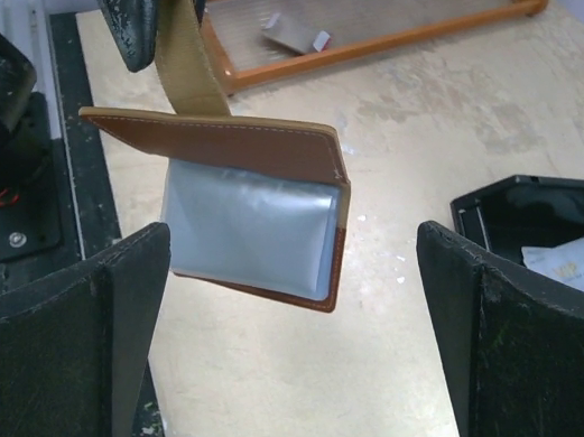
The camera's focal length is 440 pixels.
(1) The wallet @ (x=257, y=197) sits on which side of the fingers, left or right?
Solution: left
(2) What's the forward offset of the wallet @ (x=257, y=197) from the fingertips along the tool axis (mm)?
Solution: 35
